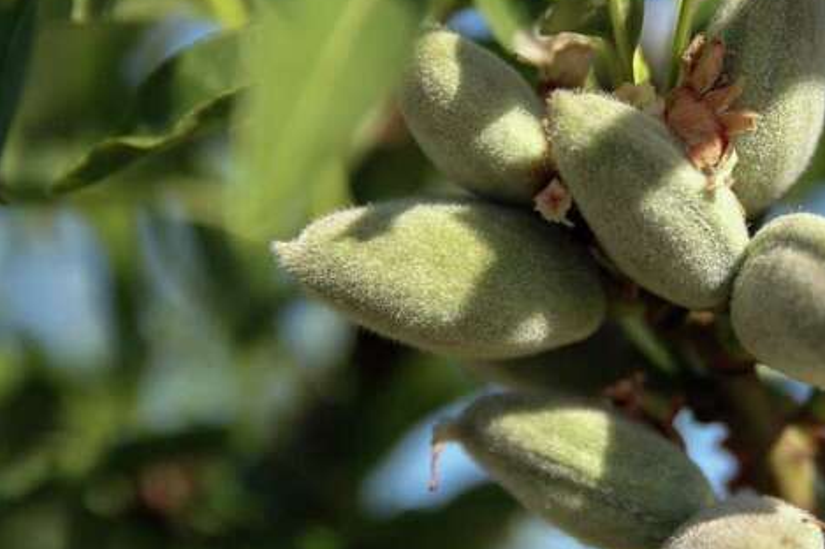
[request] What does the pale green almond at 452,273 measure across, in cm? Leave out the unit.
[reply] 1.6
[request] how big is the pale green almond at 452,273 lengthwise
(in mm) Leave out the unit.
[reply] 34
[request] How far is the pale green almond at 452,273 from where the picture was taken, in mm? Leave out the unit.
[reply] 229
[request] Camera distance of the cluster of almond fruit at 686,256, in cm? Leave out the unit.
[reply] 23.0
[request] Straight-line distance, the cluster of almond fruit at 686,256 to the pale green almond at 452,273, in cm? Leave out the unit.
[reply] 2.4
